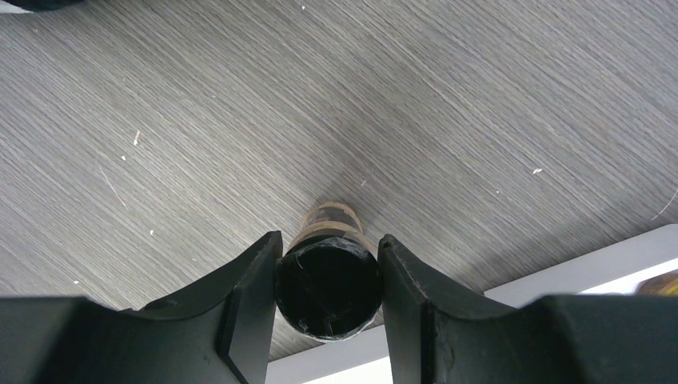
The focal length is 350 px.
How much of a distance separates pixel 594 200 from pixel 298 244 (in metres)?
0.207

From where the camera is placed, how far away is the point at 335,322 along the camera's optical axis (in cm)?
12.5

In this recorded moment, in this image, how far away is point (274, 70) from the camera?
0.749 feet

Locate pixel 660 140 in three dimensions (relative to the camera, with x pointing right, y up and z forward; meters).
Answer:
(0.205, 0.035, 0.216)

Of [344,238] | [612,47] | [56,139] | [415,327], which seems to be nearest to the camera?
[415,327]

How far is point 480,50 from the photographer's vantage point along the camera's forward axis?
218mm

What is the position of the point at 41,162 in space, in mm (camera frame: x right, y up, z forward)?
(-213, 25, 248)

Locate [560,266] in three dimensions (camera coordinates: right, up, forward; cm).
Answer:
(14.9, -4.6, 22.6)

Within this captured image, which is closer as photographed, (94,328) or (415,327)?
(94,328)

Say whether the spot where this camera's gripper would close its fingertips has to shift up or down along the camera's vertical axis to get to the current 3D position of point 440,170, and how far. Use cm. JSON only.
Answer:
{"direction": "up", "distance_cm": 3.5}

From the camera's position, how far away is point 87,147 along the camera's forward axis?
0.244 m

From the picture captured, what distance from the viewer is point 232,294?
0.080 m

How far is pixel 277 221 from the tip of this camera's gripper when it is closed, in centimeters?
9.8

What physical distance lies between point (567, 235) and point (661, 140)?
0.267ft

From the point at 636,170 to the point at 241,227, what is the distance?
26.3cm

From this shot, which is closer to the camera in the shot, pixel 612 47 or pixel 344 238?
pixel 344 238

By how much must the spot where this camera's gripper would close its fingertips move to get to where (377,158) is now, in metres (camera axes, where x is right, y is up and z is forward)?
(0.032, 0.043, 0.081)

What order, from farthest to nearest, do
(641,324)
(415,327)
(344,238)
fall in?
(344,238)
(415,327)
(641,324)

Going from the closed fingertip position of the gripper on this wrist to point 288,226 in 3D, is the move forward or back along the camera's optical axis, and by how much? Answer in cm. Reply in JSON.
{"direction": "forward", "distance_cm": 9.1}

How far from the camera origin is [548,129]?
0.723 feet

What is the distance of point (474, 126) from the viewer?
8.80 inches

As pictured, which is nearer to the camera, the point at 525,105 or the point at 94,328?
the point at 94,328

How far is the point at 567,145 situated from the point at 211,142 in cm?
23.5

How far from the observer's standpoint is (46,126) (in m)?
0.244

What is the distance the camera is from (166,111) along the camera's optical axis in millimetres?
237

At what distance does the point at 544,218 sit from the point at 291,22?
0.210 m

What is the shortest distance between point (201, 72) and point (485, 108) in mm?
190
